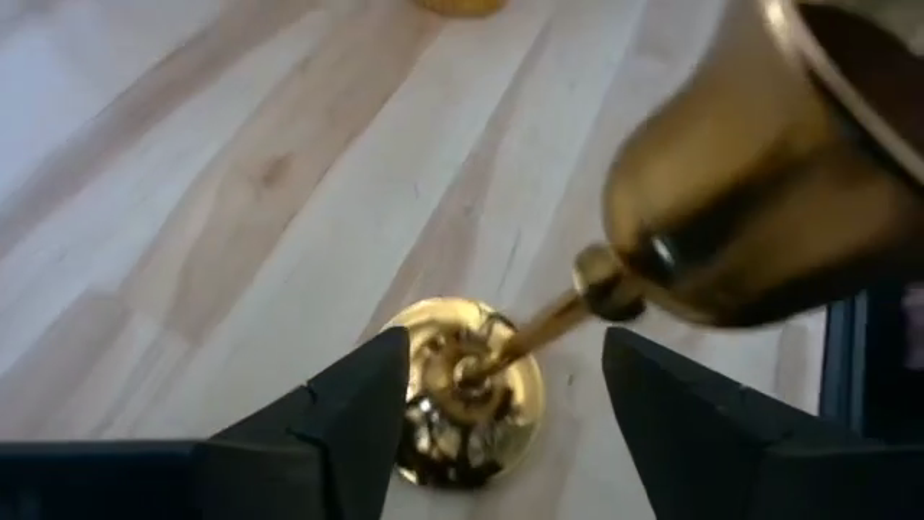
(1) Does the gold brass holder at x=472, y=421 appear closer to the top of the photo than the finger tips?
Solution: no
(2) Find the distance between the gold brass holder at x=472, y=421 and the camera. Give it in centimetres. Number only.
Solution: 15
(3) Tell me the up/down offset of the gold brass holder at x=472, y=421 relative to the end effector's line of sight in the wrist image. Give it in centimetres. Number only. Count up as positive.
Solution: -5
